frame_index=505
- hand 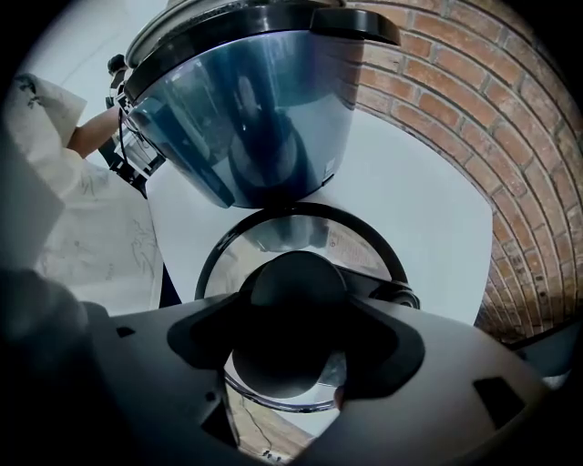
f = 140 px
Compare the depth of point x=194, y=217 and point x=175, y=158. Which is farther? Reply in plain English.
For point x=194, y=217 versus point x=175, y=158, the deeper object is point x=194, y=217.

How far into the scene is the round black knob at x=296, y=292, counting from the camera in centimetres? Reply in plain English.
Along the camera's viewing axis, the round black knob at x=296, y=292 is 7.4cm out.

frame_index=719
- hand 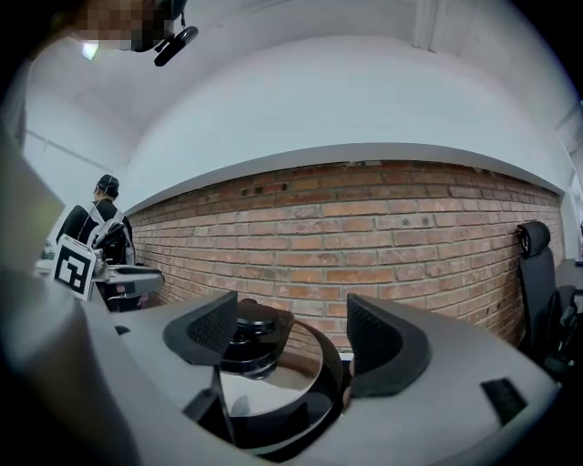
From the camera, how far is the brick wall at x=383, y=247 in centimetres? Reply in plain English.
The camera sees the brick wall at x=383, y=247 at a depth of 40.8cm.

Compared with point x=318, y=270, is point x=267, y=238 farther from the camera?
yes

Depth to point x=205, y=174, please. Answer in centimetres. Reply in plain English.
The distance between the camera and point x=205, y=174 comes out to 52.0cm.

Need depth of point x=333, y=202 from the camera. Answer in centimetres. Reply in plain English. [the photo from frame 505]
Point x=333, y=202 has a depth from the camera of 20.3cm.

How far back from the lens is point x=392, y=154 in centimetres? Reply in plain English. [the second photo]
The distance between the lens and point x=392, y=154 is 38.2cm.

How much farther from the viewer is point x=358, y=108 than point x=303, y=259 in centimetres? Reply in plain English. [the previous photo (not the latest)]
Along the optical axis, point x=358, y=108 is offset behind point x=303, y=259 by 22.3cm.

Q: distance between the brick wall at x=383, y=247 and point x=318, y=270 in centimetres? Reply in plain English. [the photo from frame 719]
The 3D distance between the brick wall at x=383, y=247 and point x=318, y=270 comes to 23.3cm.

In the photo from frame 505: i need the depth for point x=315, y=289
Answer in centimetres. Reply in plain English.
The distance between the camera and point x=315, y=289 comes out to 7.6cm.

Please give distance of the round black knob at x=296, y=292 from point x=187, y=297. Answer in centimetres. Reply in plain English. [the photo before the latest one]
The segment joining the round black knob at x=296, y=292 and point x=187, y=297 has a length of 20.5cm.

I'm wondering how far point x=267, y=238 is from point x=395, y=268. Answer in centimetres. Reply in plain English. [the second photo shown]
From point x=395, y=268 to point x=267, y=238 it is 47.2cm.

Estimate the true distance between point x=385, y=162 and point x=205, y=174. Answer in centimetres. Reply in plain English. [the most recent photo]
Measured in 3D, the distance from point x=385, y=162 to point x=205, y=174 is 75.0cm.

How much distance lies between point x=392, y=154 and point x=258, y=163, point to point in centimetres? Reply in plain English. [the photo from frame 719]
The distance from point x=392, y=154 to point x=258, y=163 is 48.4cm.

